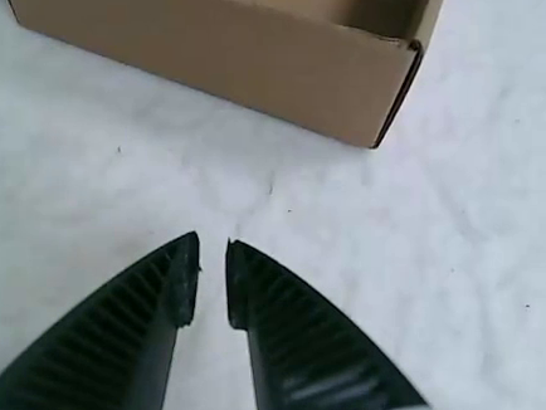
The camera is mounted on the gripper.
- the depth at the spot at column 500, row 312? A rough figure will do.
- 21 cm.
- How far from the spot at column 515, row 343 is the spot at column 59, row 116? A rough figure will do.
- 19 cm.
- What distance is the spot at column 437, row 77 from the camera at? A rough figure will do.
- 27 cm.
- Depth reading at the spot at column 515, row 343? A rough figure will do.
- 21 cm.
